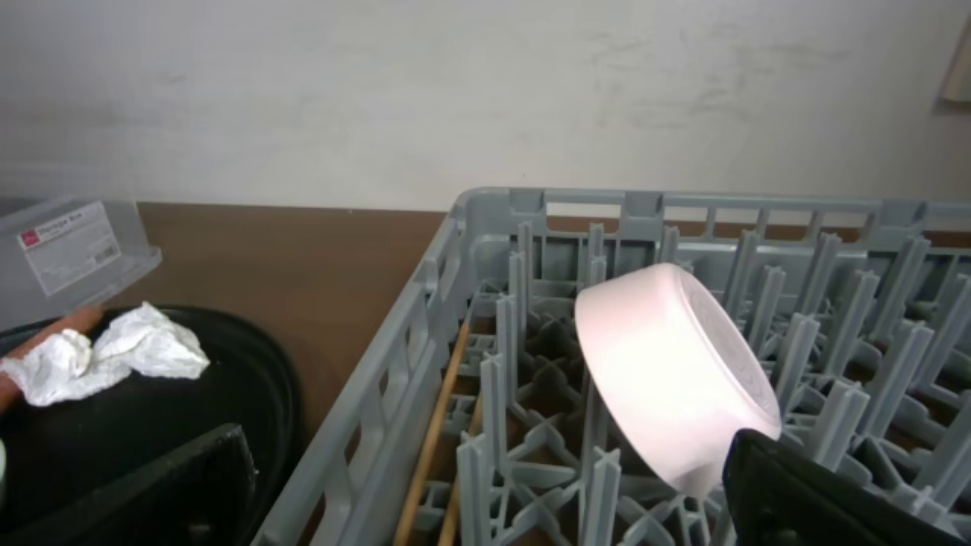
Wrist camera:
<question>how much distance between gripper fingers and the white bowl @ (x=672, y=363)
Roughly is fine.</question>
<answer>14 cm.</answer>
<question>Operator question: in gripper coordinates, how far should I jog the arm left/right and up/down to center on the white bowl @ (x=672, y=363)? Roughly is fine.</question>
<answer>Right: 8 cm and down: 5 cm.</answer>
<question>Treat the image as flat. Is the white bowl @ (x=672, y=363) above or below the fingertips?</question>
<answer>Above.</answer>
